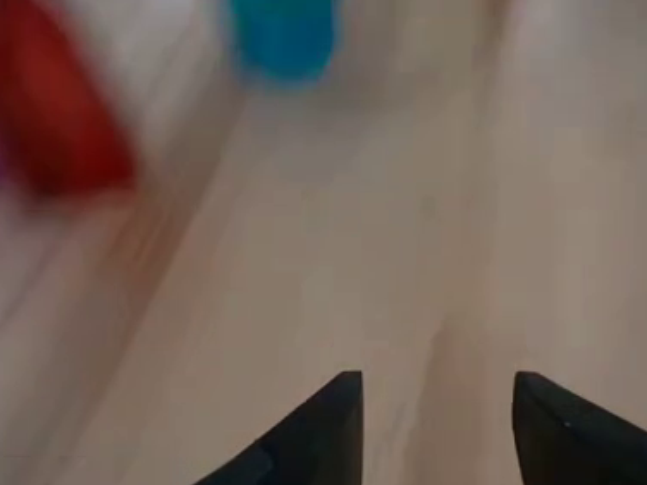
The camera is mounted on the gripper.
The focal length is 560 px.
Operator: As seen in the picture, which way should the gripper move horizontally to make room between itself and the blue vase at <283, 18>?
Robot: Right
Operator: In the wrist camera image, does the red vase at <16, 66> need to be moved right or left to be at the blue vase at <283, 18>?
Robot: Right
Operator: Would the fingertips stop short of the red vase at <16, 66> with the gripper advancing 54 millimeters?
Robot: Yes
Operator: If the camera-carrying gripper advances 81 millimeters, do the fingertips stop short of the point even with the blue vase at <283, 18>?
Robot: Yes
